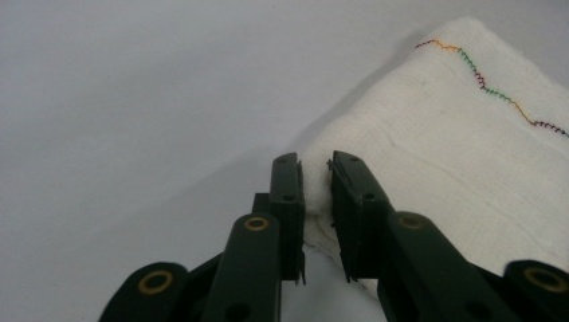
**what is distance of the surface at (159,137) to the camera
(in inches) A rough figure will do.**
about 5 inches

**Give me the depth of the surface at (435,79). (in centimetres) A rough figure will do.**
about 12 centimetres

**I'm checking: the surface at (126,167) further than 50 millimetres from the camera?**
yes

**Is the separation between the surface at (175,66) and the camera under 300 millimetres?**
yes

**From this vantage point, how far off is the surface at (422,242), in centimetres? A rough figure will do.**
about 6 centimetres

